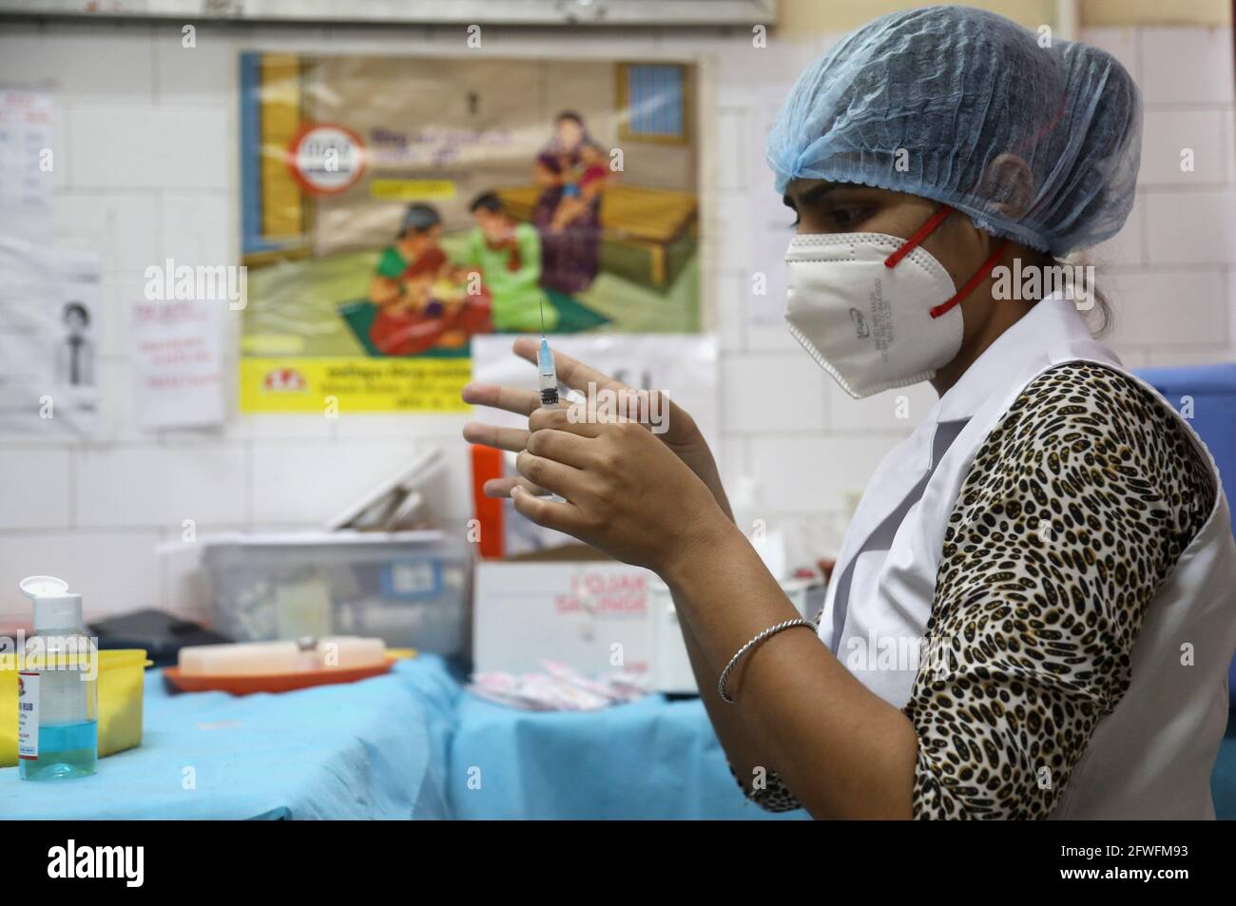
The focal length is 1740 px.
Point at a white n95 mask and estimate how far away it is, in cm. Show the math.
Location: (877, 307)
Edge pixels: (787, 297), (960, 314)
Size in the image = sqrt((960 - 787)^2 + (314 - 297)^2) = 174 px
True size: about 12.1 cm
Depth = focal length * true size / size in the image = 1740 * 12.1 / 174 = 121.0 cm
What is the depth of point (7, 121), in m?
2.121
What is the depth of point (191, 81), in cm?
214.2
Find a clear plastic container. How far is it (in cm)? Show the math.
Location: (342, 586)
Edge pixels: (209, 581), (466, 593)
Size in the image = sqrt((466 - 209)^2 + (593 - 581)^2) = 257 px
True size: about 29.4 cm
Depth = focal length * true size / size in the image = 1740 * 29.4 / 257 = 199.1 cm
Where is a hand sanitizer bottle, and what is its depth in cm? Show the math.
Location: (57, 687)
Edge pixels: (54, 579), (57, 777)
Size in the image = sqrt((57 - 54)^2 + (777 - 579)^2) = 198 px
True size: about 14.2 cm
Depth = focal length * true size / size in the image = 1740 * 14.2 / 198 = 124.8 cm
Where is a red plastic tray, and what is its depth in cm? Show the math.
Location: (270, 680)
Edge pixels: (164, 680), (388, 670)
Size in the image = sqrt((388 - 164)^2 + (680 - 670)^2) = 224 px
True size: about 22.2 cm
Depth = focal length * true size / size in the image = 1740 * 22.2 / 224 = 172.4 cm
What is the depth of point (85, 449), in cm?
212.6
